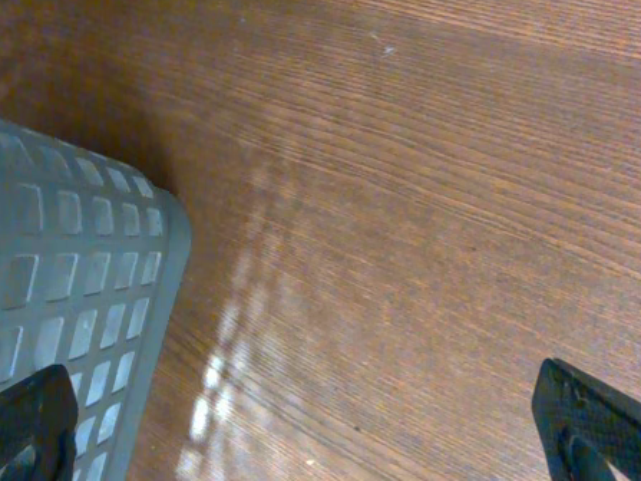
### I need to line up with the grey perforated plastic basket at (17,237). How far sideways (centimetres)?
Should be 12.3 centimetres left.

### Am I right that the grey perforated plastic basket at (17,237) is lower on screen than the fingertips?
No.

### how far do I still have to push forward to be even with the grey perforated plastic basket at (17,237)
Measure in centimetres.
10.3 centimetres or so.

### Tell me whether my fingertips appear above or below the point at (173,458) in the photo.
In the photo, the fingertips are above the point at (173,458).

